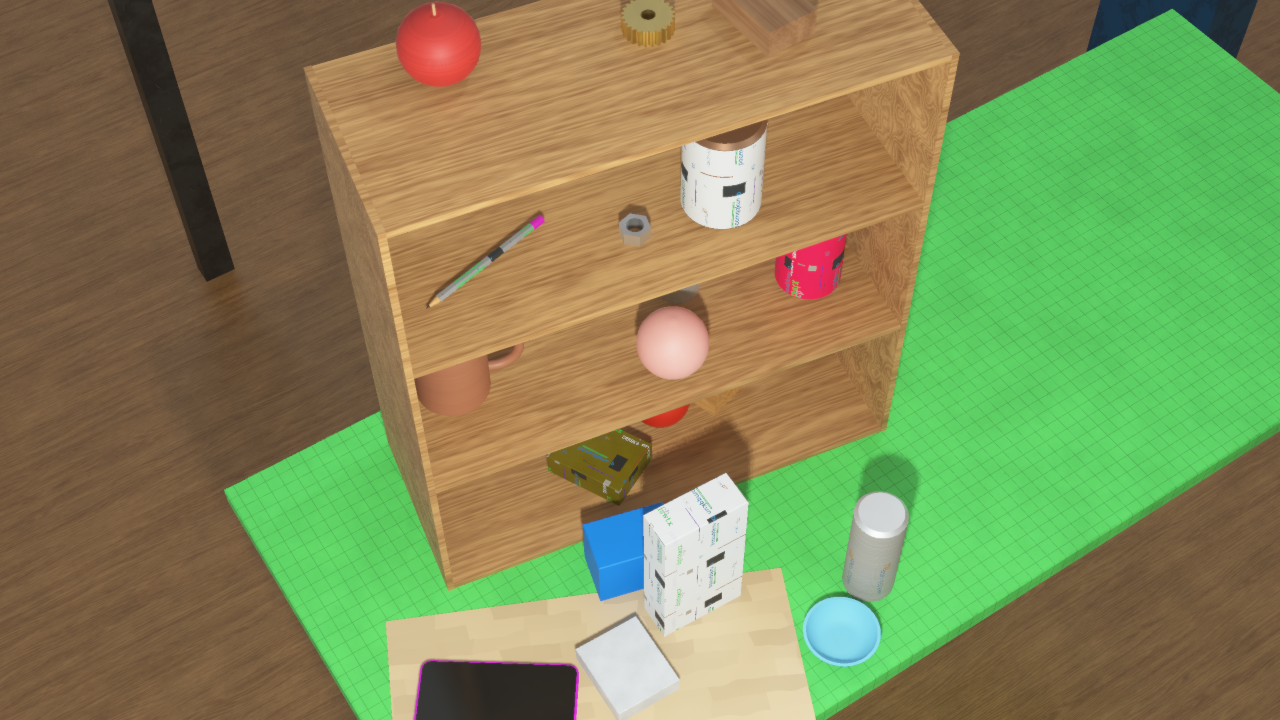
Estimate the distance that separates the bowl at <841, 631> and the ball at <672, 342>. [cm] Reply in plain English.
As the crow flies, the bowl at <841, 631> to the ball at <672, 342> is 35 centimeters.

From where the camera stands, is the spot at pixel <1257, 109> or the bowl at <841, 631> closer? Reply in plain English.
Of the two, the spot at pixel <1257, 109> and the bowl at <841, 631>, the one nearest the camera is the bowl at <841, 631>.

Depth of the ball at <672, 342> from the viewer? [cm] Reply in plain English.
The range from the camera to the ball at <672, 342> is 160 centimeters.

